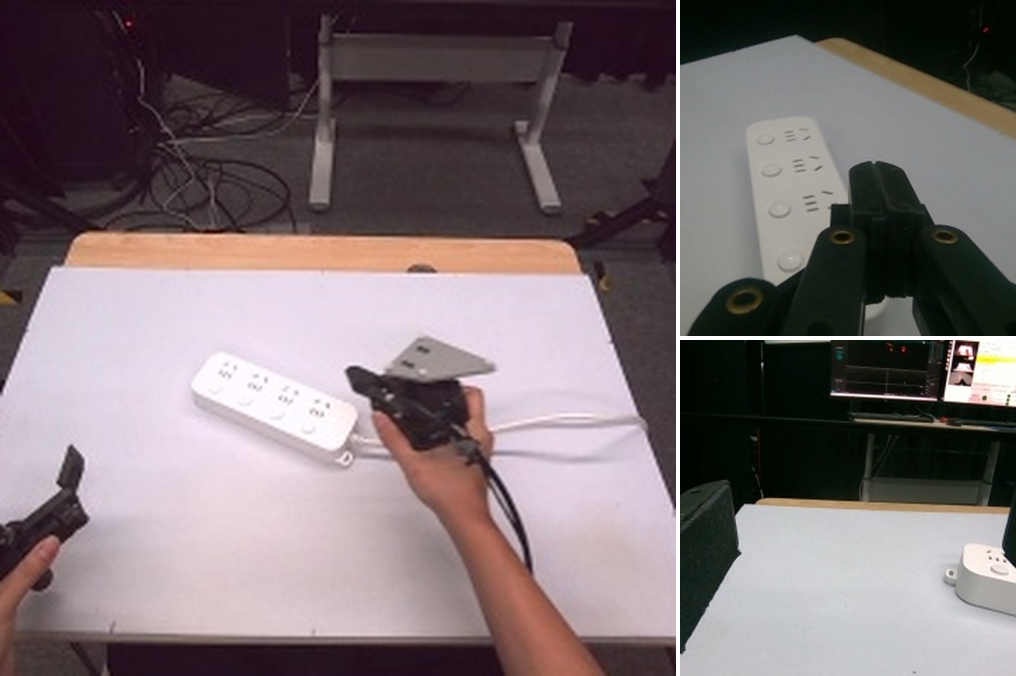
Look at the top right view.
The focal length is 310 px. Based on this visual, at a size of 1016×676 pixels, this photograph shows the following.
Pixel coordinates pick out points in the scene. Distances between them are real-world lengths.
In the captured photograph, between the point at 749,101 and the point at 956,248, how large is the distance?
0.367 meters

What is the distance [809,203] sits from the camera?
0.734 feet

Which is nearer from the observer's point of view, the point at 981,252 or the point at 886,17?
the point at 981,252

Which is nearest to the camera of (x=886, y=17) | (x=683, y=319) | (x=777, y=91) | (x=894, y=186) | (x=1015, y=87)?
(x=894, y=186)

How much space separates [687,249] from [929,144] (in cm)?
25.6

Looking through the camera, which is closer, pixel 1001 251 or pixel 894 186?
pixel 894 186

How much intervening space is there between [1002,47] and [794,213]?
2.151m

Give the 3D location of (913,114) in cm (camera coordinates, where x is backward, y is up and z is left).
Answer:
(-38.8, 6.8, -8.2)

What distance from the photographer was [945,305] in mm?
58

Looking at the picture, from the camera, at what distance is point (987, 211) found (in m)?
0.272

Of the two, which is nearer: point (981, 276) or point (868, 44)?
point (981, 276)

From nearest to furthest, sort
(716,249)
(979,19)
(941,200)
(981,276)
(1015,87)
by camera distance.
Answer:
(981,276)
(716,249)
(941,200)
(979,19)
(1015,87)

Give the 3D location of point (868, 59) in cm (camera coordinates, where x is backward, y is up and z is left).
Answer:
(-55.7, 19.8, -3.7)

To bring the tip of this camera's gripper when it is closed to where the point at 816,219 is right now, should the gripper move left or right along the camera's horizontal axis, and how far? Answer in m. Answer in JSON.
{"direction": "left", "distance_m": 0.028}

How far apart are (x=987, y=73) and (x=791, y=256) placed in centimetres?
227.3

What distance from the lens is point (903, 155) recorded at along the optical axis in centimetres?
32.2

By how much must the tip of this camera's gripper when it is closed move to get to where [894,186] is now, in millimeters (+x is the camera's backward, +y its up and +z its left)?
(22, 1, -8)

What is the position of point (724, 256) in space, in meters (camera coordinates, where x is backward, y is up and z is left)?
(-0.219, -0.065, 0.090)

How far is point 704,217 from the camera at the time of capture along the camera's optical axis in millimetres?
243

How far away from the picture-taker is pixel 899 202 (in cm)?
8.2

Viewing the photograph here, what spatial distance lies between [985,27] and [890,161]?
2.012m

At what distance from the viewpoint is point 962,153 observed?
1.093ft

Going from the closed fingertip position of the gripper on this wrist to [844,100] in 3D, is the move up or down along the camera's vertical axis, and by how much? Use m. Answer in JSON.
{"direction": "up", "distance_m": 0.096}

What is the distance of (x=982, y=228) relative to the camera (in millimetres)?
257

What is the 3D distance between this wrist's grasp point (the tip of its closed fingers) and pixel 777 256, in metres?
0.105

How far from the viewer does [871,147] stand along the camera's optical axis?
329 mm
